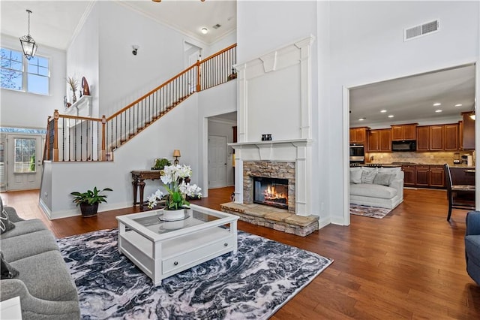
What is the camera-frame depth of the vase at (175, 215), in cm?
272.1
